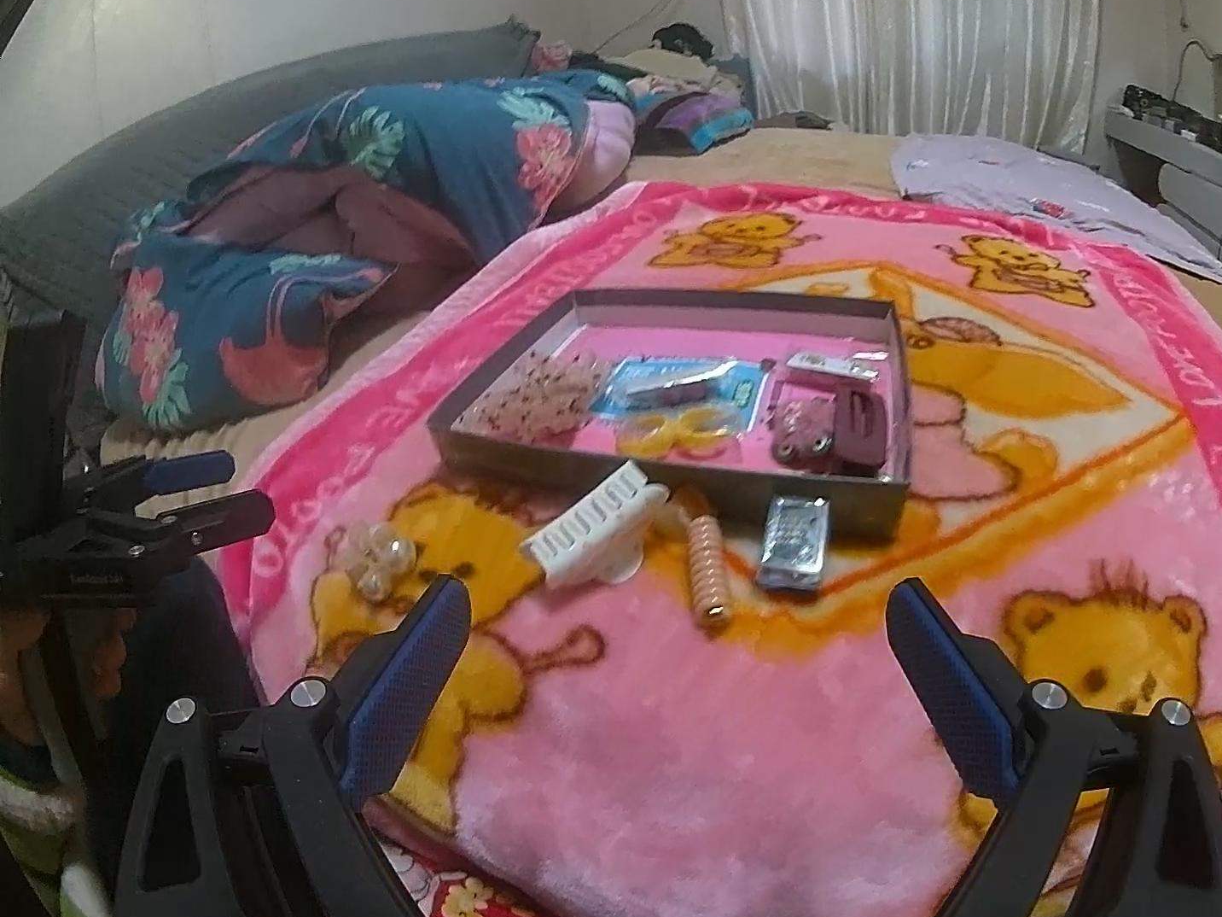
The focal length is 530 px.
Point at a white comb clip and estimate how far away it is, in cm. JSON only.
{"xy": [595, 539], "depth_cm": 24.3}
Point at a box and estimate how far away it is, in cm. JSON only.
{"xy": [723, 318], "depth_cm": 45.9}
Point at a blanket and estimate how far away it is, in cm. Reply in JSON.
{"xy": [751, 801], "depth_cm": 17.2}
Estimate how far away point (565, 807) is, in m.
0.18
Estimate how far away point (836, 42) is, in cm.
201.8
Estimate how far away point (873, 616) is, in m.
0.23
